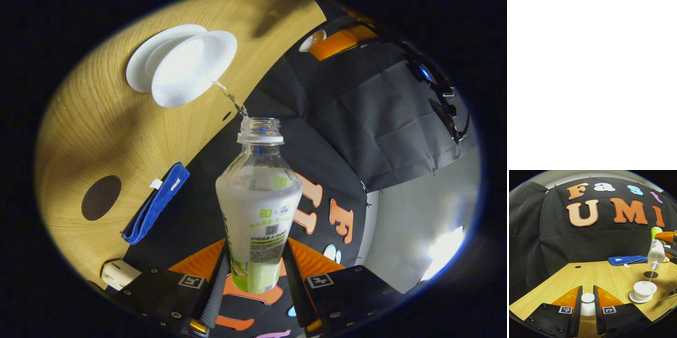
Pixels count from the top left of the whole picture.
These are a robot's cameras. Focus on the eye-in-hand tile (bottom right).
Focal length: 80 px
the wooden table near 586,275 depth value (mm) ... 454
nearer of the dark round coaster near 646,274 and the folded blue cloth near 627,260 ... dark round coaster
depth order the surface at 552,278 vs the surface at 531,282 - farther ... surface at 531,282
the surface at 583,244 depth value (mm) ... 691
estimated depth of the surface at 621,285 (mm) ... 308
